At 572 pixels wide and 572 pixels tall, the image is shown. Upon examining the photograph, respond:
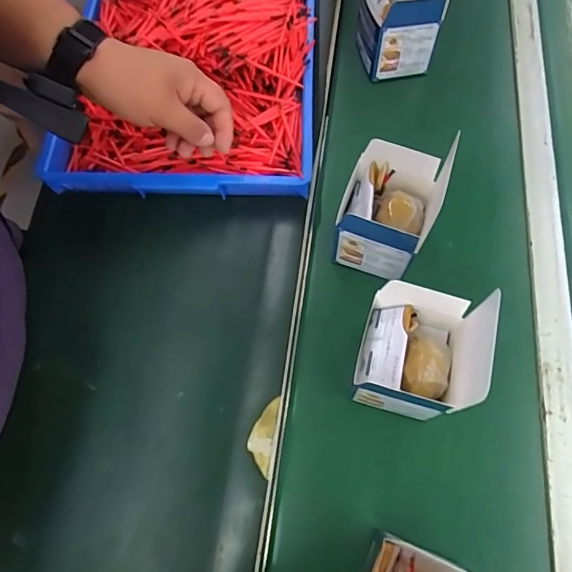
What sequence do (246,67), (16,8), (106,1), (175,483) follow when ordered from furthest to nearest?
(106,1) > (246,67) > (175,483) > (16,8)

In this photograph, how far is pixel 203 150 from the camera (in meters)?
0.497

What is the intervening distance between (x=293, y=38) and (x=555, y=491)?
546 millimetres

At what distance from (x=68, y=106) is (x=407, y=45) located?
0.393 meters

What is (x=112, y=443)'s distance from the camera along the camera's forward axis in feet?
1.650

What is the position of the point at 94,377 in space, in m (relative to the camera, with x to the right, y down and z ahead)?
(-0.179, 0.084, 0.510)

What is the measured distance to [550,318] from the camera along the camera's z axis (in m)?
0.498

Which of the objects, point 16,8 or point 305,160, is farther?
point 305,160

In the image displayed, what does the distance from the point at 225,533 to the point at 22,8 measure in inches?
18.46

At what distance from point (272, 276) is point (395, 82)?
1.043 ft

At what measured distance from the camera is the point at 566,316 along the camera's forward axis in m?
0.495

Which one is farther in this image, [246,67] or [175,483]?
[246,67]

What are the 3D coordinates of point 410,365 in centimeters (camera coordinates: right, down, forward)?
(10.6, 6.6, 41.4)

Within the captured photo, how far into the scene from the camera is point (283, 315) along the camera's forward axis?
20.74 inches

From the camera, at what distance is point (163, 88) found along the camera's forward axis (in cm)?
43.1

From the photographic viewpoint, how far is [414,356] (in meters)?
0.414

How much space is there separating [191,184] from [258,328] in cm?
16.7

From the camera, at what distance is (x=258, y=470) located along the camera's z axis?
47.7 cm

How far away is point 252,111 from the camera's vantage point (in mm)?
560

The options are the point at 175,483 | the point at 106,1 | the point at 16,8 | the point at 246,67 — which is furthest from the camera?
the point at 106,1

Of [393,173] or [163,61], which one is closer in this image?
[163,61]

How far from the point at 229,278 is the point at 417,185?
225mm

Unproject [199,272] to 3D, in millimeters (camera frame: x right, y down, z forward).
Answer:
(-91, -17, 550)
